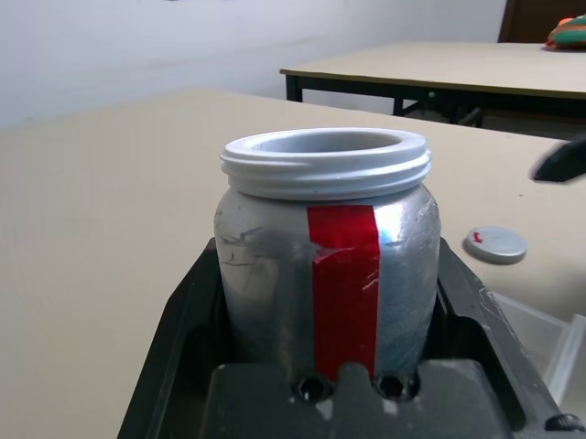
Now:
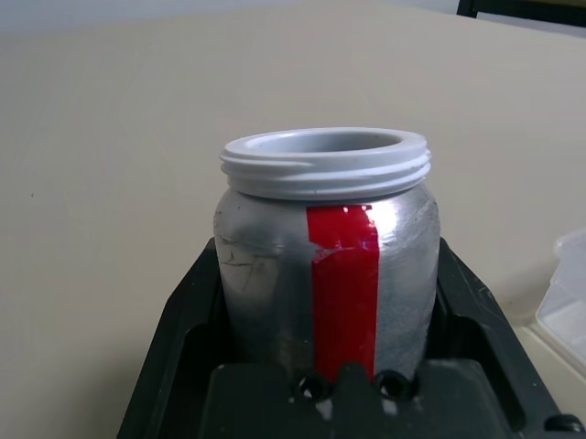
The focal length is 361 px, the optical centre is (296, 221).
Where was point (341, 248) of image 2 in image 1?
moved
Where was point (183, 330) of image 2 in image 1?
on the gripper
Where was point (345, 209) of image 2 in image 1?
moved
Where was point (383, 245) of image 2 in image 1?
moved
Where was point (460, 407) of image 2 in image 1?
on the gripper
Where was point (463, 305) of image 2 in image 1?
on the gripper
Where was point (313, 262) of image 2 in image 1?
moved
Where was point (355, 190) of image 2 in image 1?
moved
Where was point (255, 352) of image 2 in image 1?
on the gripper
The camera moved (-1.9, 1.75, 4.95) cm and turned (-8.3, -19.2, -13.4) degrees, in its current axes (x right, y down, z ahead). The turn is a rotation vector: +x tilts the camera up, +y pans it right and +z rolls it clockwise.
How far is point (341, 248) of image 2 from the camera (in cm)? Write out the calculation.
In image 1: it moved, so can't triangulate
Depth by eye ≈ 6.9 cm
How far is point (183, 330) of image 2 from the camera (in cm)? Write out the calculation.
In image 1: it moves with the camera, so can't triangulate
Depth by eye ≈ 7.7 cm
